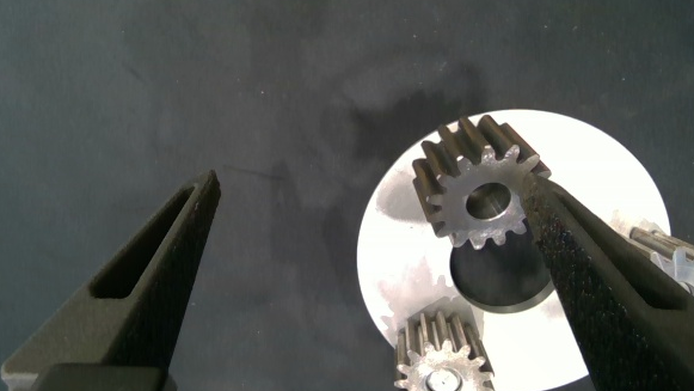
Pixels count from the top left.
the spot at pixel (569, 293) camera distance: 10 centimeters
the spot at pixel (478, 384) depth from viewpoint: 16 centimeters
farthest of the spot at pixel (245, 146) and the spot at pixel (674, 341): the spot at pixel (245, 146)
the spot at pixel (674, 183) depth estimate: 17 centimeters
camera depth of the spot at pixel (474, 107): 17 centimeters
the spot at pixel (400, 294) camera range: 19 centimeters
